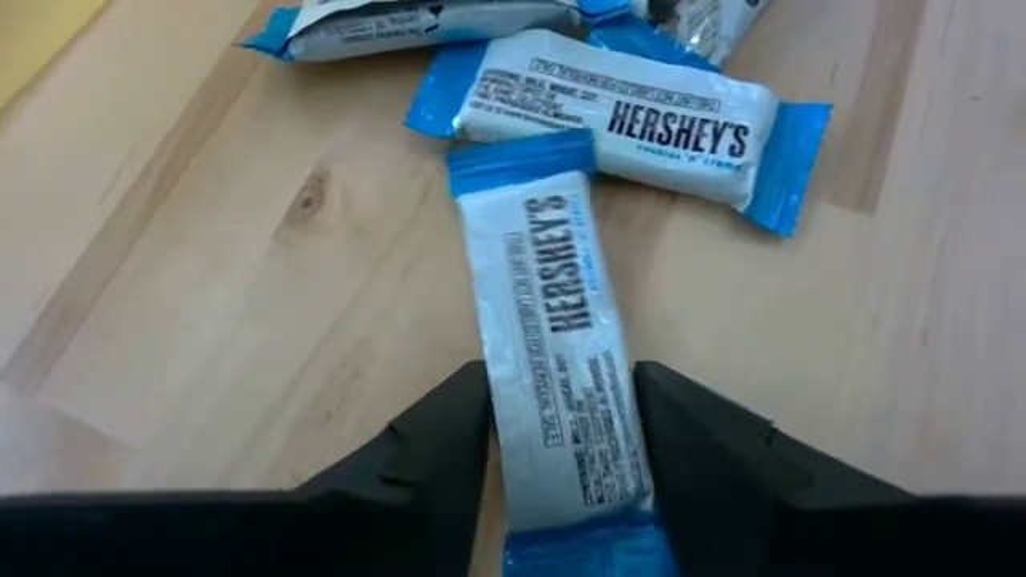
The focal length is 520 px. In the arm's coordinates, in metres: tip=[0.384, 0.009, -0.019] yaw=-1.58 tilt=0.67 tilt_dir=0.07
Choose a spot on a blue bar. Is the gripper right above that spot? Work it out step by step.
Blue bar: at (552, 347)
Going straight down, the gripper lands at: (565, 383)
Error right in the picture ≈ -0.003 m
Error up in the picture ≈ 0.003 m
Picture right, in the arm's axes = (cos(yaw), sin(yaw)) = (cos(-1.58), sin(-1.58)) = (-0.009, -1.000)
Picture up, in the arm's axes = (-sin(yaw), cos(yaw)) = (1.000, -0.009)
Move = error right × picture right + error up × picture up = -0.003 × (-0.009, -1.000) + 0.003 × (1.000, -0.009) = (0.003, 0.003) m
Goal = tip + move = (0.384, 0.009) + (0.003, 0.003) = (0.387, 0.012) m
Length of the move = √(0.003² + 0.003²) = 0.004 m
Lined up (within 0.02 m)? 0.004 < 0.02, so yes
